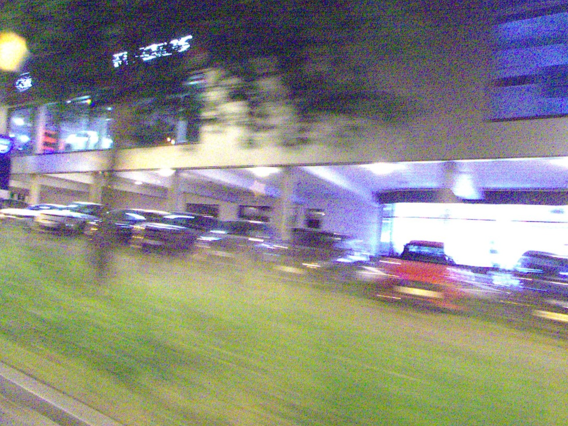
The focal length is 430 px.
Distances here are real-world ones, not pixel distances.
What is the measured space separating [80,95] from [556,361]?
9.00m

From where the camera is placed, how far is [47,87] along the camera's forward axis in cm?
831

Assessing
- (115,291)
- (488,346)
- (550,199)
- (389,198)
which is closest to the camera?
(115,291)

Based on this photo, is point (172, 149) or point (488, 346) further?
point (172, 149)

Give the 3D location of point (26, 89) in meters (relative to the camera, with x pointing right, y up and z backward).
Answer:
(-3.86, 1.78, -6.84)

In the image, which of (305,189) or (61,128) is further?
(305,189)

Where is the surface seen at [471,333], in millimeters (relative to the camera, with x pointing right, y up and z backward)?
(3199, -1977, -6953)

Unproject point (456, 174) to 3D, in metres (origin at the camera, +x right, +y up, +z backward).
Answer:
(5.26, 1.14, -12.74)

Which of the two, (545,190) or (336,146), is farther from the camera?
(545,190)

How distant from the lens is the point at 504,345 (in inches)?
248

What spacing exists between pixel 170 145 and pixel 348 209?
1386cm

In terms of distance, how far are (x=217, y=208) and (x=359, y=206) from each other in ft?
54.9

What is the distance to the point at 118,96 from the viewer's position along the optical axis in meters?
5.54

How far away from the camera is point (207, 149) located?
18023mm

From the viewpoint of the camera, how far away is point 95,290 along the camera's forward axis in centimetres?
509

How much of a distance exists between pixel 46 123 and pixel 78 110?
1.23m

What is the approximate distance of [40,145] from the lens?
26.2 meters

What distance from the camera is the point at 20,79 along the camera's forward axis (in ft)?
22.1

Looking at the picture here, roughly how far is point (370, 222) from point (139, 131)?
21.4 meters

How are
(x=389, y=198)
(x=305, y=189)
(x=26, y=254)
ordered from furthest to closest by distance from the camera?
(x=305, y=189)
(x=389, y=198)
(x=26, y=254)

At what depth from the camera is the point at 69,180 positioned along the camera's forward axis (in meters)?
28.0

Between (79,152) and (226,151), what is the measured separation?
10.3 metres

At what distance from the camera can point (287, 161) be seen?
1567 centimetres
